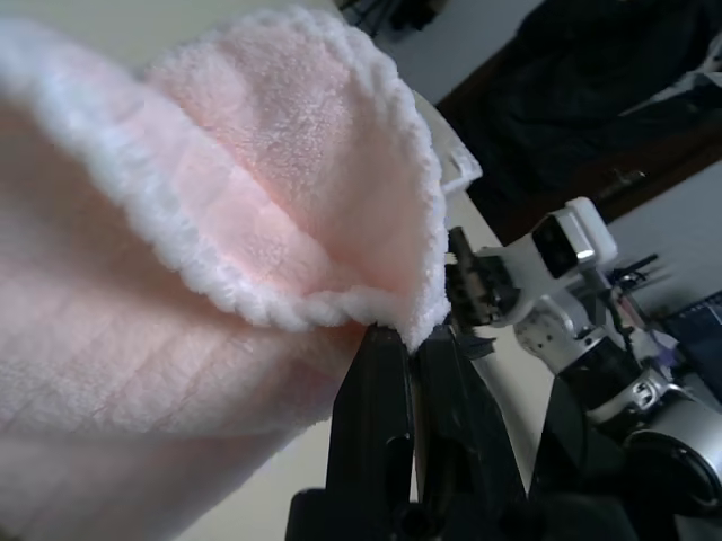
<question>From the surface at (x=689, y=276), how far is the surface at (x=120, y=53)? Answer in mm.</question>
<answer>1989 mm.</answer>
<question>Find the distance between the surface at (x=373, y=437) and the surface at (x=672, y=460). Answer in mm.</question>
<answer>355 mm.</answer>
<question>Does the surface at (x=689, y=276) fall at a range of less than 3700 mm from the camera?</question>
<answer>Yes.</answer>
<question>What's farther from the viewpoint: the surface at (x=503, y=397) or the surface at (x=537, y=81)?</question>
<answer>The surface at (x=537, y=81).</answer>
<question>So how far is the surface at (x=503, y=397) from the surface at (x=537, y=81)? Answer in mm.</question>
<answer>1051 mm.</answer>
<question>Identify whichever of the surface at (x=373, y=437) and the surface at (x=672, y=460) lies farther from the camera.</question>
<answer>The surface at (x=672, y=460).</answer>
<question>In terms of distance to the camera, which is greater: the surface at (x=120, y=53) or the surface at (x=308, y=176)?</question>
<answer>The surface at (x=120, y=53).</answer>
